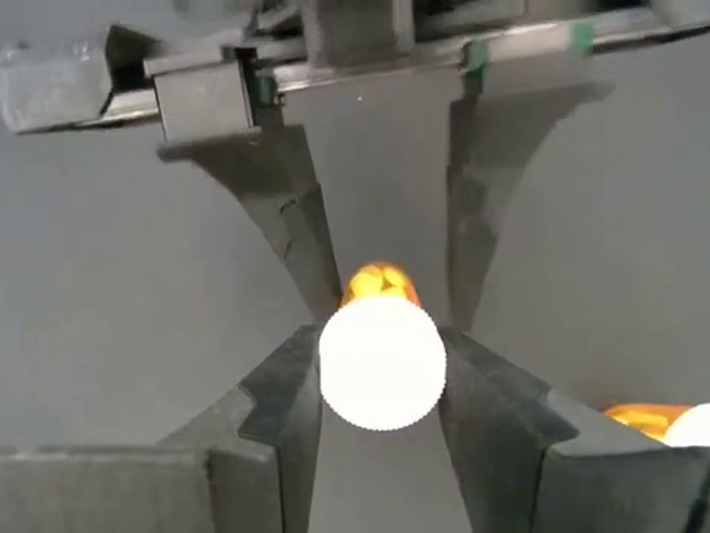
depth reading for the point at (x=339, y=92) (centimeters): 25.9
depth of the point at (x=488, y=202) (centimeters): 12.6
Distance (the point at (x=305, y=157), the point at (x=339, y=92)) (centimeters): 14.5
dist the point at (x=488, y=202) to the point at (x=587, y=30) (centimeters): 4.4
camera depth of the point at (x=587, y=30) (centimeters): 10.9
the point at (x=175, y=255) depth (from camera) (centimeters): 24.0
